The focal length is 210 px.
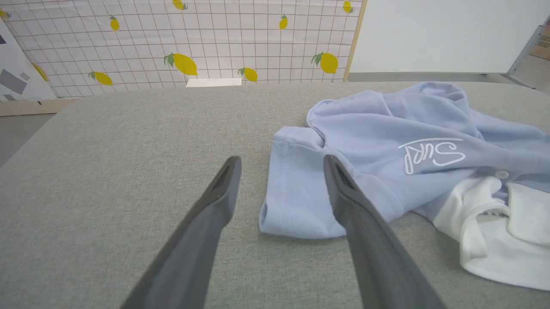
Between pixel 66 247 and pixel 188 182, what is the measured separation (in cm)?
11.4

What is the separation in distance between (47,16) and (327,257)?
107.7cm

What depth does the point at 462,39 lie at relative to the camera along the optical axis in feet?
3.42

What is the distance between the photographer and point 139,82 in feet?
2.82

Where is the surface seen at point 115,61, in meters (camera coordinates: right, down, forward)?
(-0.610, -0.331, 0.788)

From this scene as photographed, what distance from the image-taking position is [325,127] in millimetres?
239

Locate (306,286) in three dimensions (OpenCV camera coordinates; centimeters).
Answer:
(2.5, 10.6, 15.7)

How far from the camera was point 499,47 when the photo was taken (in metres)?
1.08

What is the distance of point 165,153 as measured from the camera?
0.25 meters

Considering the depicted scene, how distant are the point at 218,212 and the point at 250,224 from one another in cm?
11.7

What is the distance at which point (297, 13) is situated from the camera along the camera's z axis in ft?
2.44

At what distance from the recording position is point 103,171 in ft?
0.76

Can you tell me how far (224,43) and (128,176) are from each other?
2.323 feet

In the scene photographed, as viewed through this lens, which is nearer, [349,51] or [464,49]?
[349,51]

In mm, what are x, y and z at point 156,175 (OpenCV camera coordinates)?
(-127, 31, 225)

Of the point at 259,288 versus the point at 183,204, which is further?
the point at 183,204

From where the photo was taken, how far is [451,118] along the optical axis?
0.22 metres

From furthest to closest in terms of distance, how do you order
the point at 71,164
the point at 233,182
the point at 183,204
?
1. the point at 71,164
2. the point at 183,204
3. the point at 233,182

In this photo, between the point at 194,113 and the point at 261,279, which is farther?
the point at 194,113

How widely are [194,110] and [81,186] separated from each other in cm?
16.4

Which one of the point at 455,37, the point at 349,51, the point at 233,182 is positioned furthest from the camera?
the point at 455,37

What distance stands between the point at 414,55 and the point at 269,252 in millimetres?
1312

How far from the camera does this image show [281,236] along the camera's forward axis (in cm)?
18.1
